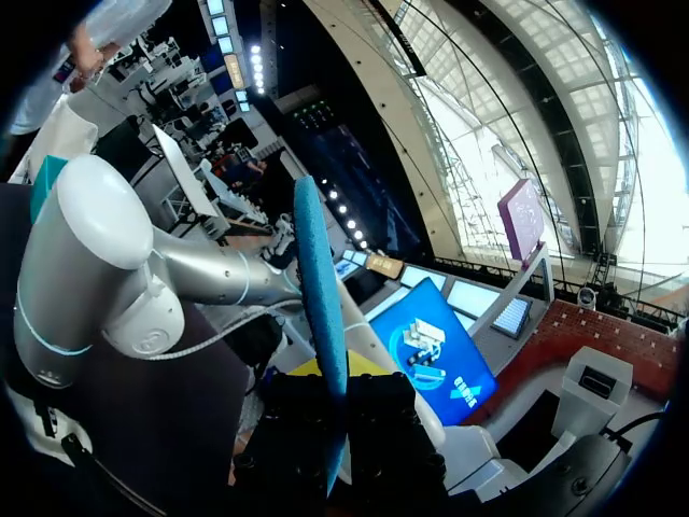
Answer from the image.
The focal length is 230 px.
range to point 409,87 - 4.39 meters
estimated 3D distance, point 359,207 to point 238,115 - 4.80 meters
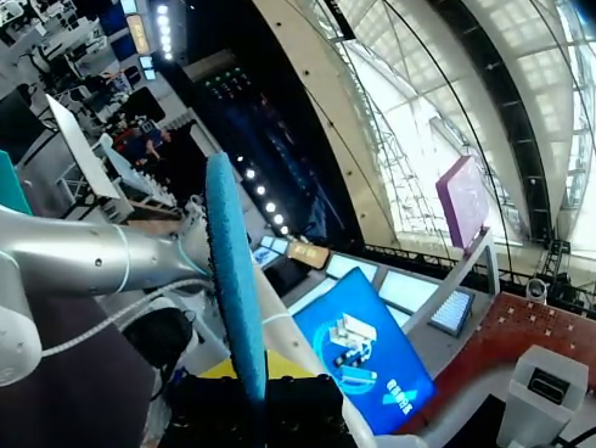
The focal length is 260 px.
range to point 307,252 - 6.00 meters
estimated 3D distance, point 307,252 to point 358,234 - 1.61 meters
